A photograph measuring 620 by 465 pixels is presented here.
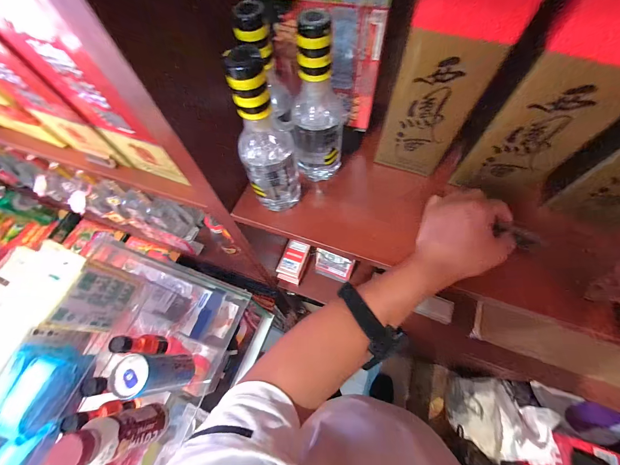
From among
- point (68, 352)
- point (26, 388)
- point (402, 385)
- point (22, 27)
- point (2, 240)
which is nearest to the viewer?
point (22, 27)

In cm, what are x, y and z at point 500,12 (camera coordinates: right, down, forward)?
(15.6, -18.1, 21.6)

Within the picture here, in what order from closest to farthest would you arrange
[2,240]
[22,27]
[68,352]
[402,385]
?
[22,27] → [68,352] → [2,240] → [402,385]

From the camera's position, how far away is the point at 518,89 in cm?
25.8

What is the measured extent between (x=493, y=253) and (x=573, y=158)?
136 mm

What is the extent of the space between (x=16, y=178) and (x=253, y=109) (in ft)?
3.762

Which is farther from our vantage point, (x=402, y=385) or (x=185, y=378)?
(x=402, y=385)

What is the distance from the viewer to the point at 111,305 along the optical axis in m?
0.412

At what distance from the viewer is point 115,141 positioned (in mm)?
379

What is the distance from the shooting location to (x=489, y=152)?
0.323 metres

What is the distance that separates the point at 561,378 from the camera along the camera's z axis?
0.722m

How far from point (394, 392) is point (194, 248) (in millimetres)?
1062

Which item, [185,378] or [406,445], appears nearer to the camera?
[406,445]

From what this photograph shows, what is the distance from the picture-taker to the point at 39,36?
0.238 metres

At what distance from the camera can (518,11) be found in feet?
0.689

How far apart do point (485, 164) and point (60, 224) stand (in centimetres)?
126.1

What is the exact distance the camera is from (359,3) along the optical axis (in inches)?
10.56

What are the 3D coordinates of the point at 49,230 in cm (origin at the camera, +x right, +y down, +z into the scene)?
(-90.5, -0.6, 91.4)

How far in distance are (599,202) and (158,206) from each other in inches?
32.73

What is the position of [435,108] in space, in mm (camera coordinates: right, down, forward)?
(146, -144, 305)

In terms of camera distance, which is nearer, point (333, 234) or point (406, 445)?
point (406, 445)

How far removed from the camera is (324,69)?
0.267 m

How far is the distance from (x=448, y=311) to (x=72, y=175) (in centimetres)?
104.9
